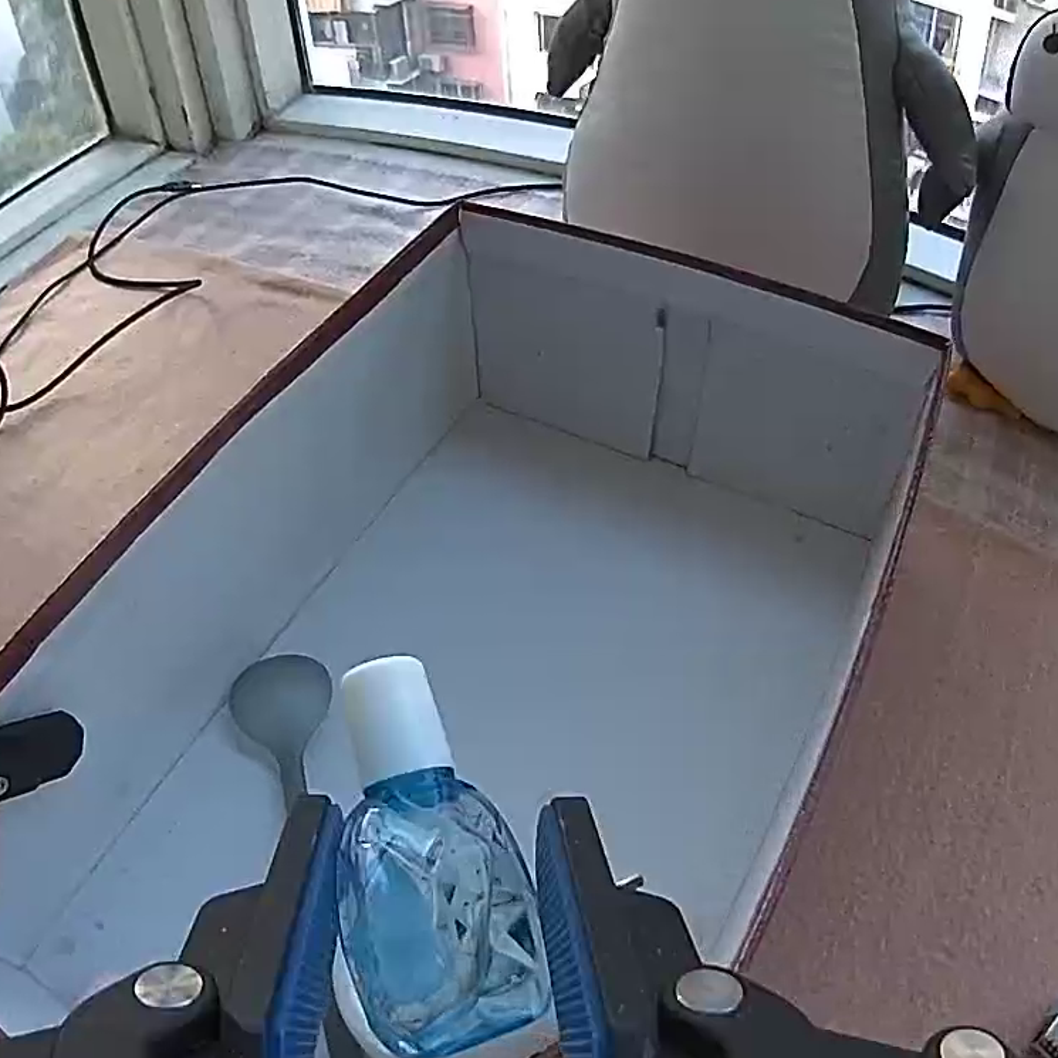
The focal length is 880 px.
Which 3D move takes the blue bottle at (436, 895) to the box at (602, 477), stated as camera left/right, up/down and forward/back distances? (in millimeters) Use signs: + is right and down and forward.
[68, -89, 239]
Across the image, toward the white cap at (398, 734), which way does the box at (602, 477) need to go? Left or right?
left
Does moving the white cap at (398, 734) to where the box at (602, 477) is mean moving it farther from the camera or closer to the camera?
farther
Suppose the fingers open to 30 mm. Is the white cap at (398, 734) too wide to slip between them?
no
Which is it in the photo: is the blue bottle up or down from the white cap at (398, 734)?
down
